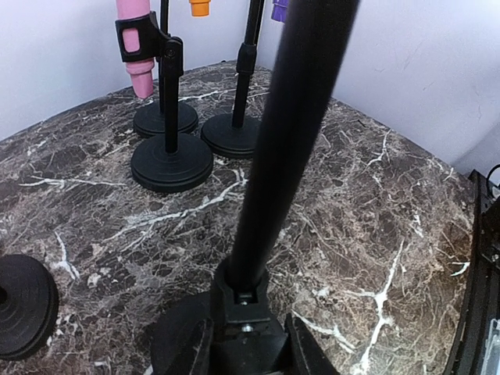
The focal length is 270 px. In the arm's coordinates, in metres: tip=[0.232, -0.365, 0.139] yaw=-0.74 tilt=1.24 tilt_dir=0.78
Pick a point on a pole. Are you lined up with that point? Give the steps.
Pole: at (318, 25)
Going straight down, the gripper lands at: (249, 330)
Error right in the picture ≈ -0.004 m
Error up in the picture ≈ 0.011 m
Picture right, in the arm's axes = (cos(yaw), sin(yaw)) = (cos(-0.74), sin(-0.74)) = (0.738, -0.674)
Picture up, in the arm's axes = (-sin(yaw), cos(yaw)) = (0.674, 0.738)
Move = error right · picture right + error up · picture up = -0.004 · (0.738, -0.674) + 0.011 · (0.674, 0.738) = (0.004, 0.011) m
Goal = tip + move = (0.232, -0.365) + (0.004, 0.011) = (0.236, -0.354) m
Length of the move = √(0.004² + 0.011²) = 0.012 m
Lined up (within 0.02 m)? 0.012 < 0.02, so yes
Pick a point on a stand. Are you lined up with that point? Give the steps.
Stand: at (223, 331)
Going straight down, the gripper lands at: (249, 330)
Error right in the picture ≈ -0.012 m
Error up in the picture ≈ -0.005 m
Picture right, in the arm's axes = (cos(yaw), sin(yaw)) = (cos(-0.74), sin(-0.74)) = (0.738, -0.674)
Picture up, in the arm's axes = (-sin(yaw), cos(yaw)) = (0.674, 0.738)
Move = error right · picture right + error up · picture up = -0.012 · (0.738, -0.674) + (-0.005) · (0.674, 0.738) = (-0.012, 0.004) m
Goal = tip + move = (0.232, -0.365) + (-0.012, 0.004) = (0.220, -0.361) m
Length of the move = √((-0.012)² + 0.004²) = 0.013 m
Lined up (within 0.02 m)? 0.013 < 0.02, so yes
